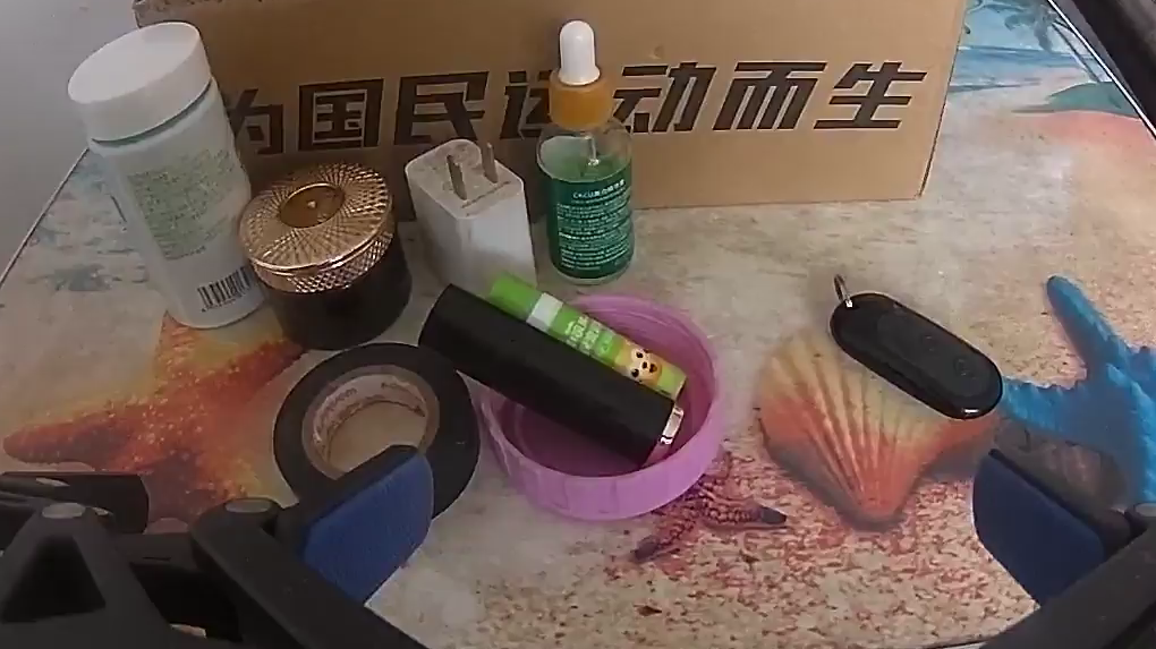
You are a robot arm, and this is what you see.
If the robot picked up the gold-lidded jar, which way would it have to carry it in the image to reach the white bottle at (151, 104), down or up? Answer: up
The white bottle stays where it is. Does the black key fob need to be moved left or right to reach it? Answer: left
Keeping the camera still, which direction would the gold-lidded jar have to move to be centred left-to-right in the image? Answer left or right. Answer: right
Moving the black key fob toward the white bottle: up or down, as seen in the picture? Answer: up
